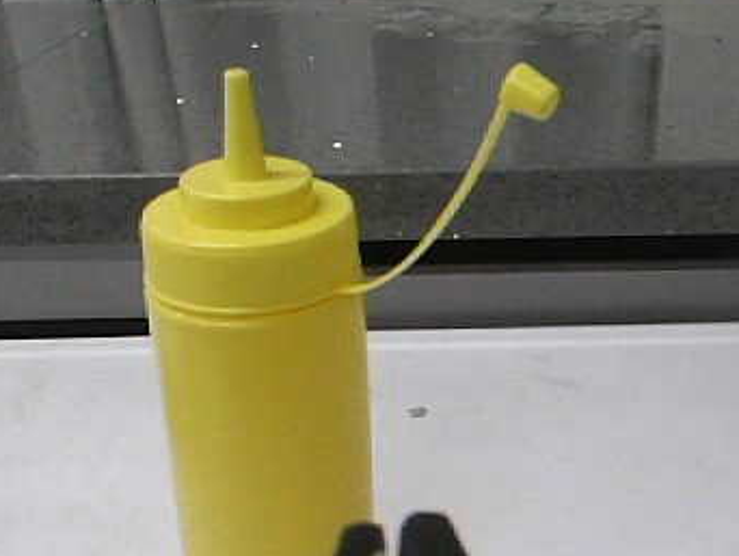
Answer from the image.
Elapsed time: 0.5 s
From the camera, how far is the point at 152,409?

about 0.531 metres

Is the distance from the camera to the bottle near 256,422 smaller than the distance from the camera to the point at 377,358? Reply YES or NO.

YES

How far from the bottle near 256,422 is the point at 377,358?

about 0.275 metres

Camera-to-point at 158,169 range?

about 0.586 metres

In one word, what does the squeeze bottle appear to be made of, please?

Plastic

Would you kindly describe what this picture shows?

A yellow squeeze bottle with a pointed nozzle and an open, tethered cap stands on a white surface in front of a grey speckled background, with two dark gripper tips at the bottom edge.

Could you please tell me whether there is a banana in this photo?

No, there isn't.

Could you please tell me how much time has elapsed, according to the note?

The elapsed time is 0.5 seconds.

